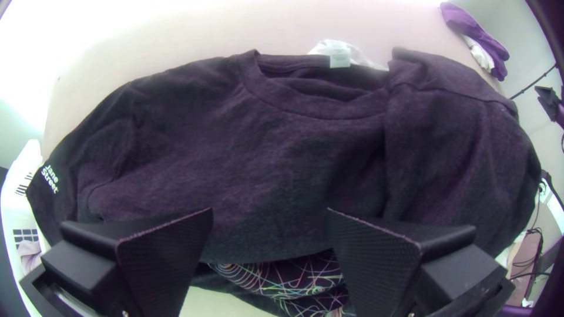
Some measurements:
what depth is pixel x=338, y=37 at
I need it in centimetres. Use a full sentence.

Pixel x=338, y=37 sits 22.5 centimetres from the camera.

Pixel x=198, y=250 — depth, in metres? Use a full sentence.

From where the picture was taken, pixel x=198, y=250 is about 0.089 metres away.

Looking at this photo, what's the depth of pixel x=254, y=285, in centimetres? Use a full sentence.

Measured from the camera, pixel x=254, y=285 is 12.6 centimetres away.

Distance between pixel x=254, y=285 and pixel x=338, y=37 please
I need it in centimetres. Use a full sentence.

Measured point to point, pixel x=254, y=285 and pixel x=338, y=37 are 29.4 centimetres apart.

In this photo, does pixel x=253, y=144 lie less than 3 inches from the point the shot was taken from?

nope

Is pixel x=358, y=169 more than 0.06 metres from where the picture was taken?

yep

